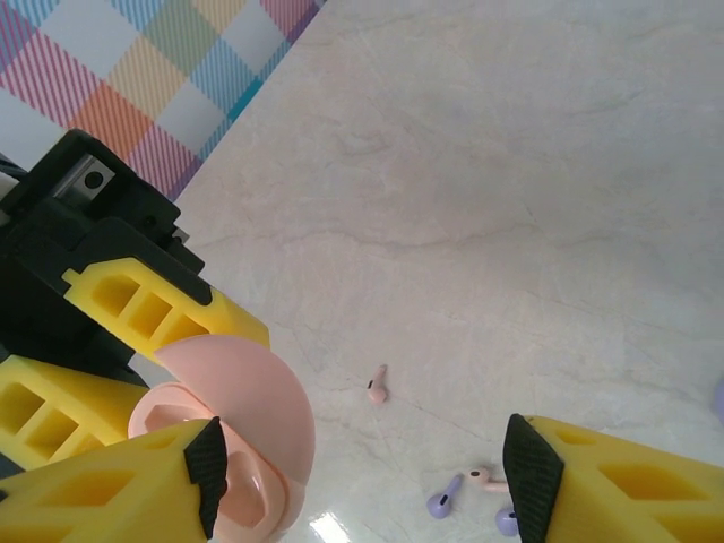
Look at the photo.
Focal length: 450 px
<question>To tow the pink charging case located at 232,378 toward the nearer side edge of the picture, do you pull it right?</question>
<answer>no</answer>
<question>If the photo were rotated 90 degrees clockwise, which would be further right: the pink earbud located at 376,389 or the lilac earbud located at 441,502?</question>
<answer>the pink earbud</answer>
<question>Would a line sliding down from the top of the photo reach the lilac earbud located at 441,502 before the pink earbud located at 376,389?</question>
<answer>no</answer>
